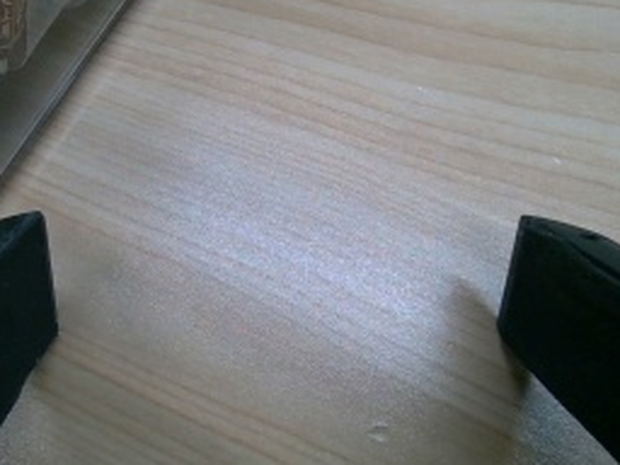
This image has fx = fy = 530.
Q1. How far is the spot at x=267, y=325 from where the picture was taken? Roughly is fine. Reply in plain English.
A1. From the viewpoint of this photo, the spot at x=267, y=325 is 98 mm away.

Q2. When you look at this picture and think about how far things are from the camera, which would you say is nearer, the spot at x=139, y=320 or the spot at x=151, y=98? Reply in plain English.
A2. Between the spot at x=139, y=320 and the spot at x=151, y=98, the one more in the foreground is the spot at x=139, y=320.

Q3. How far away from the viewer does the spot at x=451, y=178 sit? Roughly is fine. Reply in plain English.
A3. The scene depth at the spot at x=451, y=178 is 117 mm.

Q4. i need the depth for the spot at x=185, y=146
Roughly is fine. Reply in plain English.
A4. The range from the camera to the spot at x=185, y=146 is 112 mm.

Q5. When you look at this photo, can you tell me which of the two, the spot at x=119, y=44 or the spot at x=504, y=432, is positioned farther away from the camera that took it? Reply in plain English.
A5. Of the spot at x=119, y=44 and the spot at x=504, y=432, the camera is farther from the spot at x=119, y=44.

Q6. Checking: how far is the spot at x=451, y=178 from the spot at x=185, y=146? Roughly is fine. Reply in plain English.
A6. A straight line from the spot at x=451, y=178 to the spot at x=185, y=146 would be 57 mm long.

